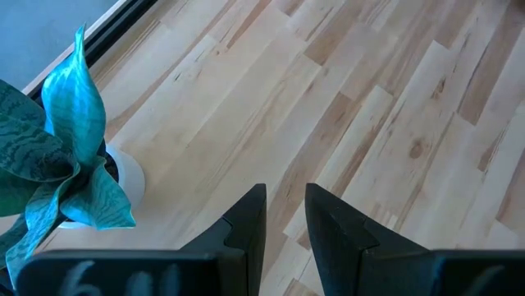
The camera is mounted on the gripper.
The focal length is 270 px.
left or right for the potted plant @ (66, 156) Left.
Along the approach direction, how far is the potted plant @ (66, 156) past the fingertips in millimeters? 101 millimeters.
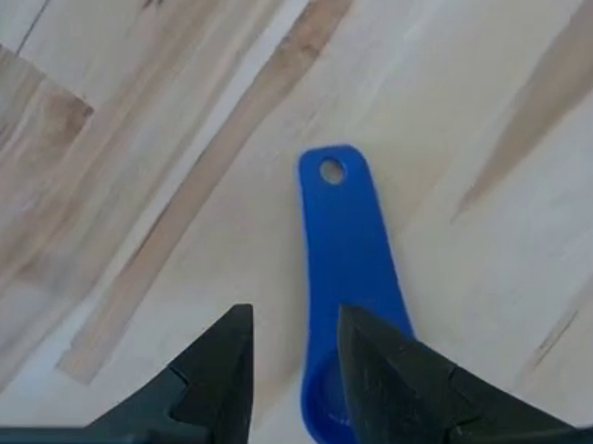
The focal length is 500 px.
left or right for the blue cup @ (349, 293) Right.
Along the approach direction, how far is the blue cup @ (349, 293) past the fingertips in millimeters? 81 millimeters.
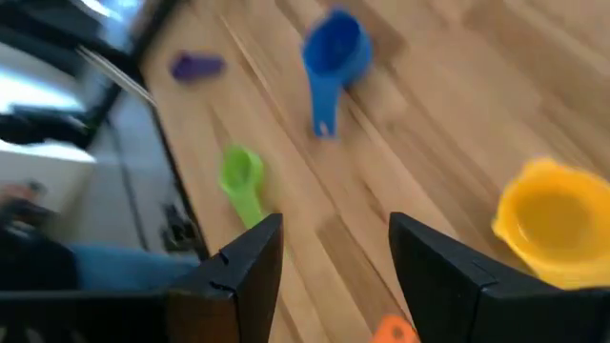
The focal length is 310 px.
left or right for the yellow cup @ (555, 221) Right.
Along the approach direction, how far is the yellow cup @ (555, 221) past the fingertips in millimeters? 119 millimeters.
